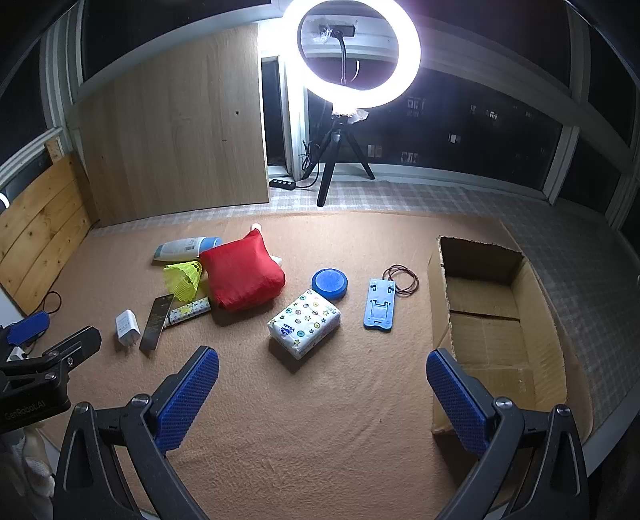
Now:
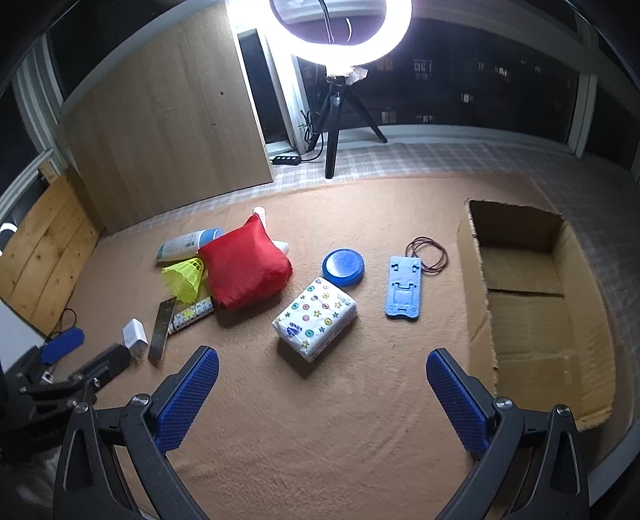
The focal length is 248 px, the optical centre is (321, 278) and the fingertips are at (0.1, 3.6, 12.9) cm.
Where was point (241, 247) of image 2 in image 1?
[243, 256]
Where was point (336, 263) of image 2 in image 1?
[324, 279]
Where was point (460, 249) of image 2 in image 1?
[430, 277]
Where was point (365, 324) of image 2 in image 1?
[346, 332]
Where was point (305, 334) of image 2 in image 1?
[296, 334]
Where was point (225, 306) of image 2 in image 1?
[224, 306]
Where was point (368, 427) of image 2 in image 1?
[347, 417]
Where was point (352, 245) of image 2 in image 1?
[338, 266]
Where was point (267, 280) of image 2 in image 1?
[265, 288]
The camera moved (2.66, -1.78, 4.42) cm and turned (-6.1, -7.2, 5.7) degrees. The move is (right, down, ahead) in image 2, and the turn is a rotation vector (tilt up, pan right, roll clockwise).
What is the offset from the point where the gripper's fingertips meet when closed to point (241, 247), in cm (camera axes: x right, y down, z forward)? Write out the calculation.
Match in image 1: (243, 256)
Lens distortion: small
With the camera's turn undone = (243, 256) rotated by (6.1, 7.2, -5.7) degrees = (272, 236)
Parallax in x = 272 − 241 = 31 px
Pixels from centre = 272 − 321 = -49 px
Depth = (focal length × move right − pixels from centre × move ahead) ÷ parallax = (248 × 2.66 − (-49) × 4.42) ÷ 31 = (659.68 − (-216.58)) ÷ 31 = 876.26 ÷ 31 = 28.3 cm
Right of the camera ≈ -9.5 cm
Down from the camera ≈ -3.8 cm
Offset = (right, down, depth) − fingertips = (-9.5, -3.8, 28.3) − (0.1, 3.6, 12.9) = (-9.6, -7.4, 15.4) cm
Between the fingers? no
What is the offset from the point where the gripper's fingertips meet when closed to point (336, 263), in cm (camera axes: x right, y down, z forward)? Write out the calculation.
Match in image 1: (324, 279)
Lens distortion: small
With the camera's turn undone = (324, 279) rotated by (6.1, 7.2, -5.7) degrees = (354, 251)
Parallax in x = 354 − 336 = 18 px
Pixels from centre = 354 − 321 = 33 px
Depth = (focal length × move right − pixels from centre × move ahead) ÷ parallax = (248 × 2.66 − 33 × 4.42) ÷ 18 = (659.68 − 145.86) ÷ 18 = 513.82 ÷ 18 = 28.5 cm
Right of the camera = (x − centre x) × depth ÷ focal length = (336 − 321) × 28.5 ÷ 248 = 1.7 cm
Down from the camera = (y − centre y) × depth ÷ focal length = (263 − 278) × 28.5 ÷ 248 = -1.7 cm
Offset = (right, down, depth) − fingertips = (1.7, -1.7, 28.5) − (0.1, 3.6, 12.9) = (1.6, -5.3, 15.6) cm
Between the fingers? no
